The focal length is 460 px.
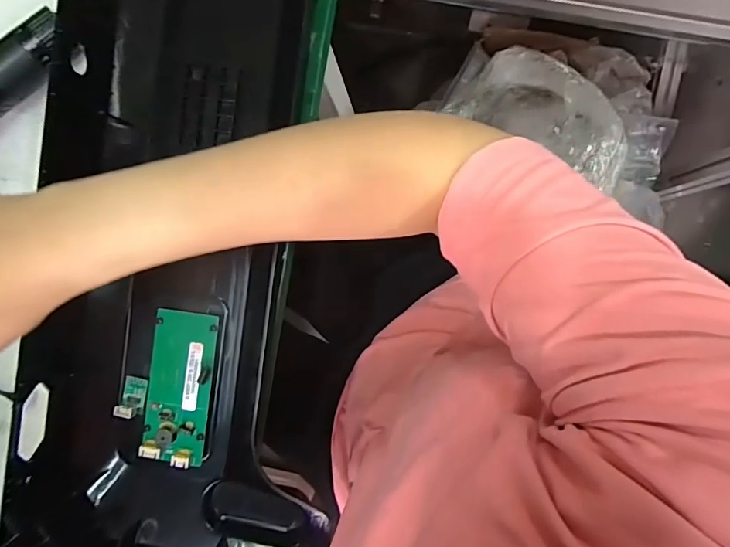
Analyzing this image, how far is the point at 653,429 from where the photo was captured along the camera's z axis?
150 millimetres

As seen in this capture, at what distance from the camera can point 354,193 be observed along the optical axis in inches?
10.04

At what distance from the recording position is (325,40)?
34.5 centimetres

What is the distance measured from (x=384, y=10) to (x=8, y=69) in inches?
31.98

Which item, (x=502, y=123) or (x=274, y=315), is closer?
(x=274, y=315)

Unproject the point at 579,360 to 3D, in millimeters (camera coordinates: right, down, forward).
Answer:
(83, 34, 180)

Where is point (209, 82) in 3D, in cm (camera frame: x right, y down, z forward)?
(-11.2, -13.8, 33.5)

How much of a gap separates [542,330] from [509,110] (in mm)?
787

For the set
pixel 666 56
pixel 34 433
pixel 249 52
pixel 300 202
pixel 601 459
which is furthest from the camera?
pixel 666 56

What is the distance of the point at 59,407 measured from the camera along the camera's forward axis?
12.49 inches

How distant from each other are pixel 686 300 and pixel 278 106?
280 millimetres

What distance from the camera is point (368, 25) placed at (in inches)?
38.33

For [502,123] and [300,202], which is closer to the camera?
[300,202]

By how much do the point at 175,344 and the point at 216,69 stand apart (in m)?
0.202

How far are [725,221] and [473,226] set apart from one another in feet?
3.639

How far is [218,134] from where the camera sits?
1.099ft

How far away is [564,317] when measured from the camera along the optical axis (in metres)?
0.191

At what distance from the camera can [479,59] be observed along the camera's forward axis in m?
0.851

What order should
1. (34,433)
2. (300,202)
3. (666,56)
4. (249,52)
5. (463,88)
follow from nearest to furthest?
1. (300,202)
2. (34,433)
3. (249,52)
4. (463,88)
5. (666,56)

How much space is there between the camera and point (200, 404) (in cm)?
33.7

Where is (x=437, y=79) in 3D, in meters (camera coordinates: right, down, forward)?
(0.168, -0.450, 1.079)

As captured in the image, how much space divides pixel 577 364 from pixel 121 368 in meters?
0.313

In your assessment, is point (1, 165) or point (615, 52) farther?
point (615, 52)
